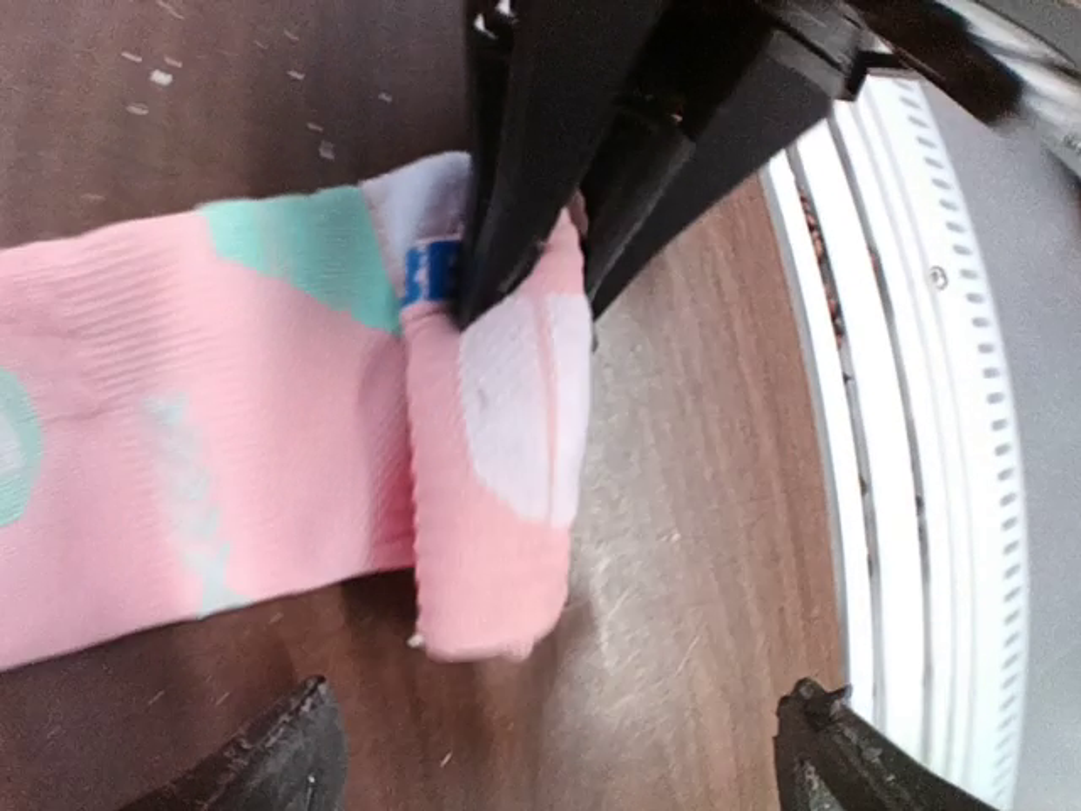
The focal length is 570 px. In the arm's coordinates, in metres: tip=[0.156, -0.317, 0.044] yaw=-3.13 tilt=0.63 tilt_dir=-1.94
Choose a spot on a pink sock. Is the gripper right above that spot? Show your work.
Pink sock: pixel (208, 455)
Where the gripper would land: (519, 662)
Error right in the picture: about -0.072 m
Error up in the picture: about 0.047 m
Picture right, in the arm's axes = (cos(yaw), sin(yaw)) = (cos(-3.13), sin(-3.13)) = (-1.000, -0.012)
Picture up, in the arm's axes = (-sin(yaw), cos(yaw)) = (0.012, -1.000)
Move = error right * picture right + error up * picture up = -0.072 * (-1.000, -0.012) + 0.047 * (0.012, -1.000) = (0.073, -0.046) m
New position = tip + move = (0.156, -0.317) + (0.073, -0.046) = (0.229, -0.363) m
Length of the move = sqrt(0.073^2 + (-0.046)^2) = 0.086 m
Lined up (within 0.02 m)? 0.086 >= 0.02, so no
